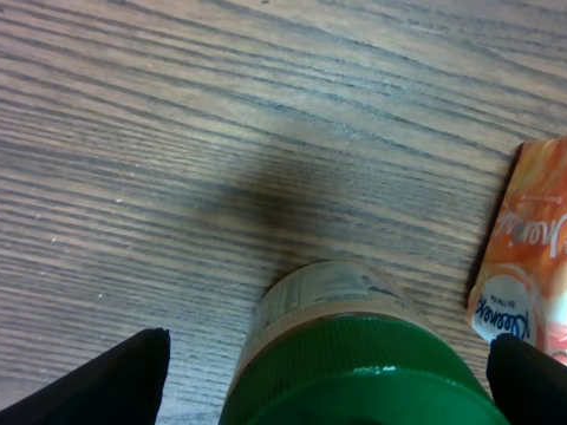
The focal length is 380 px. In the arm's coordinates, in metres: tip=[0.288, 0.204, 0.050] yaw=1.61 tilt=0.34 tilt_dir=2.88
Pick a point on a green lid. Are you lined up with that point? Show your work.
Green lid: pixel (362, 370)
Spot straight below the gripper: (316, 284)
Error right in the image ≈ 0.003 m
Error up in the image ≈ 0.010 m (measured parallel to the ground, though from here the point appears below the landing spot)
Image right, in the arm's axes = (cos(yaw), sin(yaw)) = (cos(1.61), sin(1.61)) = (-0.039, 0.999)
Image up, in the arm's axes = (-sin(yaw), cos(yaw)) = (-0.999, -0.039)
Move = error right × image right + error up × image up = 0.003 × (-0.039, 0.999) + 0.010 × (-0.999, -0.039) = (-0.010, 0.003) m
Goal = tip + move = (0.288, 0.204) + (-0.010, 0.003) = (0.278, 0.207) m
Length of the move = √((-0.010)² + 0.003²) = 0.010 m
Lined up (within 0.02 m)? 0.010 < 0.02, so yes
